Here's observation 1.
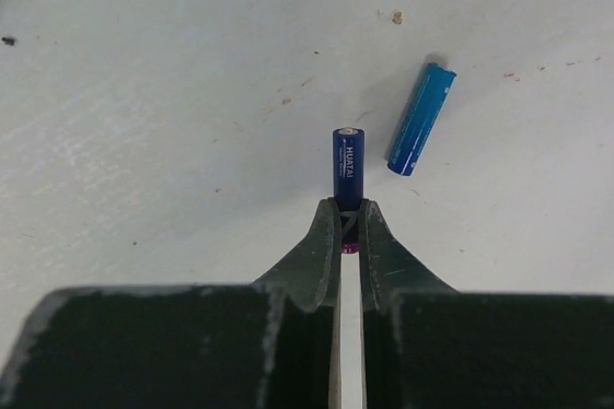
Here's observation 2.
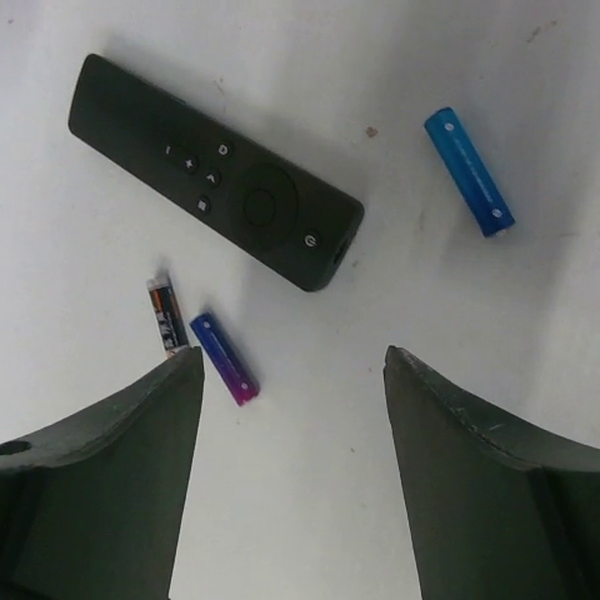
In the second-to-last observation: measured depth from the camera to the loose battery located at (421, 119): 0.159 m
